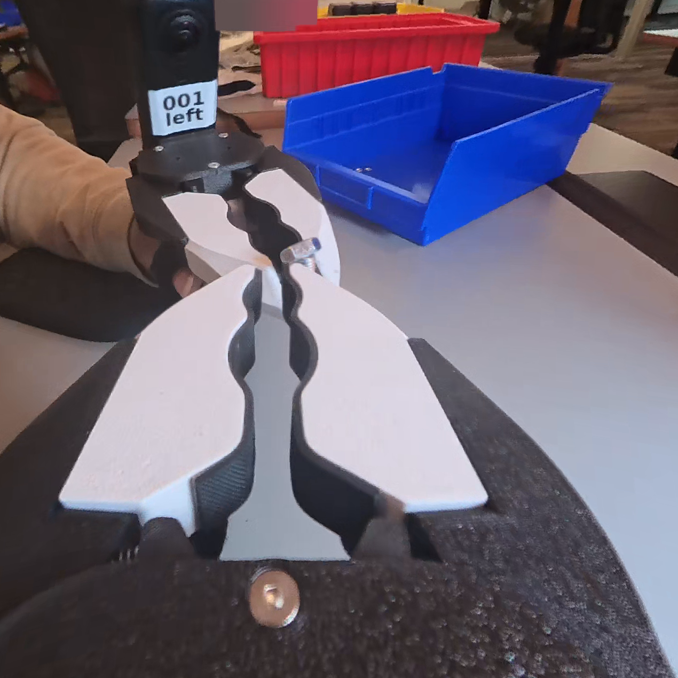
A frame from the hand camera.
Distance of pixel (126, 81) from the lens?
1. 182.1cm
2. 99.4cm
3. 54.3cm
Answer: 2.
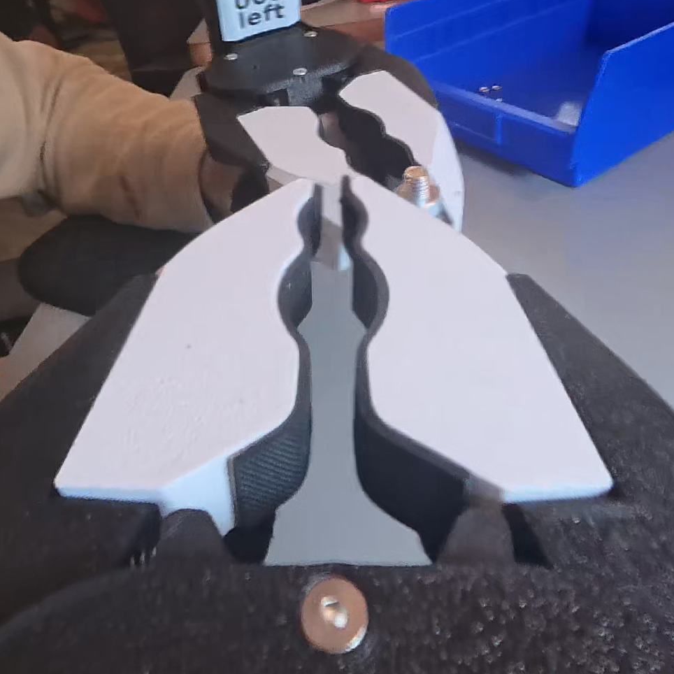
Distance of pixel (166, 19) from the lens?
1. 177.0cm
2. 106.3cm
Answer: 2.
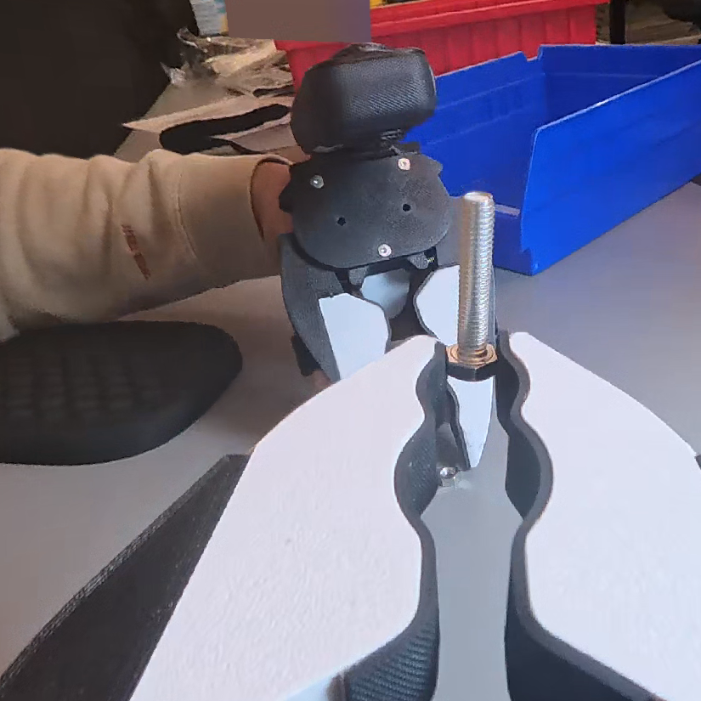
Distance of pixel (144, 630) from the lens?
1. 2.0cm
2. 4.8cm
3. 3.1cm
4. 7.5cm
Answer: 4.
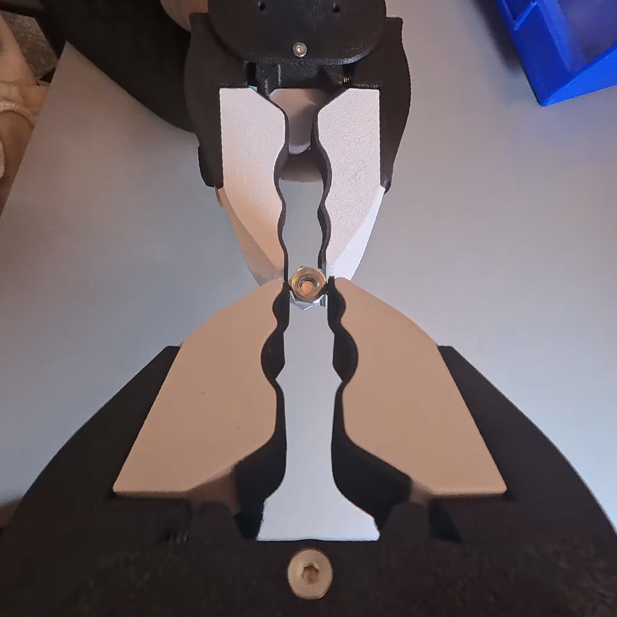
Distance of pixel (47, 499) from the lens?
1. 20.8cm
2. 38.0cm
3. 11.4cm
4. 6.2cm
Answer: 4.
